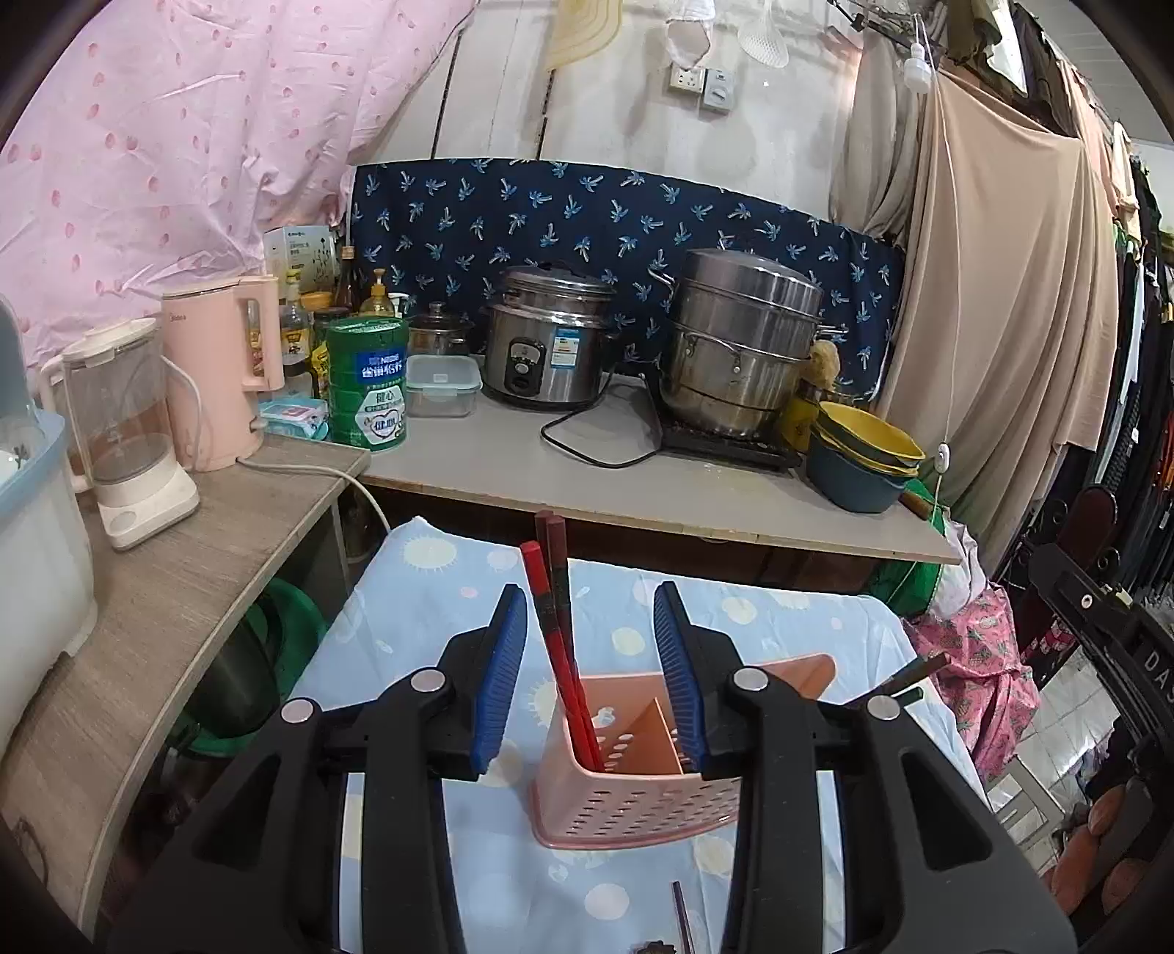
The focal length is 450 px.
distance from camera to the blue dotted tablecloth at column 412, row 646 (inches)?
14.3in
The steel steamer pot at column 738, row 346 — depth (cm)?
70.1cm
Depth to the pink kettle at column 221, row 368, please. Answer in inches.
16.4in
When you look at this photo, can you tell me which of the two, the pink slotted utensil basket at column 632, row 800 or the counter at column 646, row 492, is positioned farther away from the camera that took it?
The counter
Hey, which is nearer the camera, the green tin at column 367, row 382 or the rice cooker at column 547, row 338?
The green tin
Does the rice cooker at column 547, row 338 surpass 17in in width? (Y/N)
N
